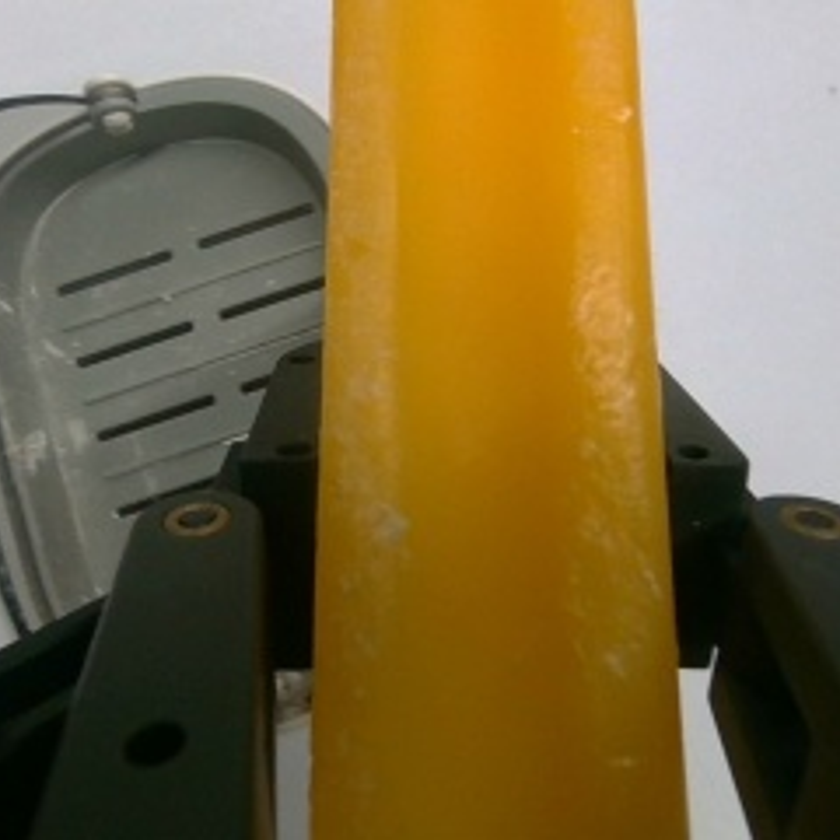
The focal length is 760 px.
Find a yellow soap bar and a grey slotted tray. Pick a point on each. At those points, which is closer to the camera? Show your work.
Yellow soap bar: at (498, 715), depth ~ 6.8 cm
Grey slotted tray: at (127, 306), depth ~ 15.8 cm
Depths: 6.8 < 15.8
Closer: yellow soap bar
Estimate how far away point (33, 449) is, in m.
0.15
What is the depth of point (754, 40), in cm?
25.1
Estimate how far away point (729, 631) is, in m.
0.08
